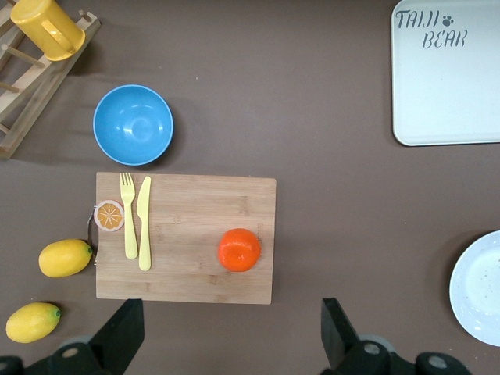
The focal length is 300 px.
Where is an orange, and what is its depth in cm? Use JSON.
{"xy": [240, 250], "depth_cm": 50.0}
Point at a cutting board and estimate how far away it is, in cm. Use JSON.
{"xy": [193, 208], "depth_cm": 55.7}
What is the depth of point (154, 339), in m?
0.584
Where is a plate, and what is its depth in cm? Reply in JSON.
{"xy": [474, 283], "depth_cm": 58.2}
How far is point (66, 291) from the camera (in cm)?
57.6
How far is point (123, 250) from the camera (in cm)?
55.9
